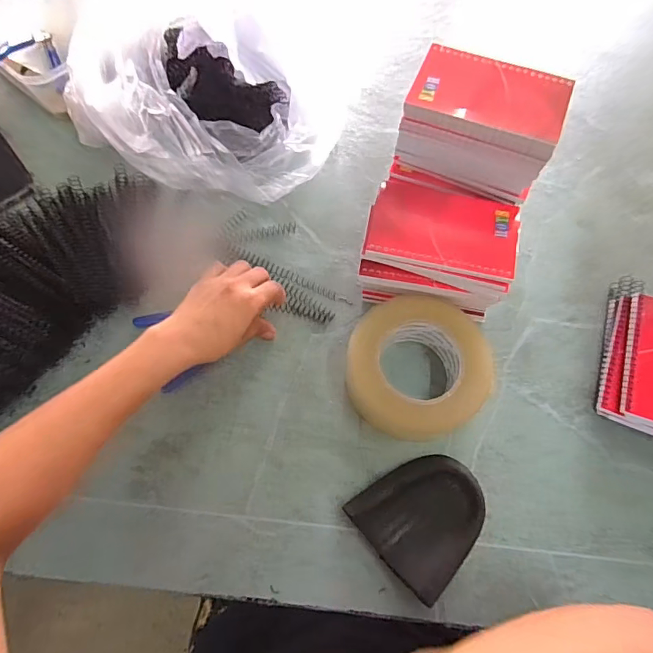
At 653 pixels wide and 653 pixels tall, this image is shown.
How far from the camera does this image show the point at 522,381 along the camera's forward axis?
17.95 inches

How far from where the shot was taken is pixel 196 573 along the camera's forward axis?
398mm

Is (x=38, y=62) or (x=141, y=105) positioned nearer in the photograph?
(x=141, y=105)

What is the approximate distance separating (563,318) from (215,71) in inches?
19.64

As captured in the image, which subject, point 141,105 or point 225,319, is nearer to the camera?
point 225,319

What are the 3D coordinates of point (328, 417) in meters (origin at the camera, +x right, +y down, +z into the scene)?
(0.002, 0.089, 0.441)

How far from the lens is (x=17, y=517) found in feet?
0.982

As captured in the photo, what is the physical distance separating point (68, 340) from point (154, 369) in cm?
16.1

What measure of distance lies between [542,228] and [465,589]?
1.290 feet

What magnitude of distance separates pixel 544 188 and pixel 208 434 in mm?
481

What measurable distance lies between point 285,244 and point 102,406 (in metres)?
0.266

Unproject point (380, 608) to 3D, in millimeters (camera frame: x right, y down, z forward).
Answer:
(46, 240, 380)

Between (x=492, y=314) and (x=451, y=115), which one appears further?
(x=492, y=314)

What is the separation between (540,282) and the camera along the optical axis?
50.2 centimetres

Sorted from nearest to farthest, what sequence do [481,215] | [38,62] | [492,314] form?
1. [481,215]
2. [492,314]
3. [38,62]

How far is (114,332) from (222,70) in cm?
34.4

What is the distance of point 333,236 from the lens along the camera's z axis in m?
0.522

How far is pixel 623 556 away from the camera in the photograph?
1.310 feet

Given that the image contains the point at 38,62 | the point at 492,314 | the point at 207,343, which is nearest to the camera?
the point at 207,343

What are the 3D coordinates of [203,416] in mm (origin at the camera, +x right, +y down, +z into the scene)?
(-121, 89, 442)

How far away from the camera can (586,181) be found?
0.554 m

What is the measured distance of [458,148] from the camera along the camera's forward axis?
1.363 feet

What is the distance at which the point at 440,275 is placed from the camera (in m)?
0.406
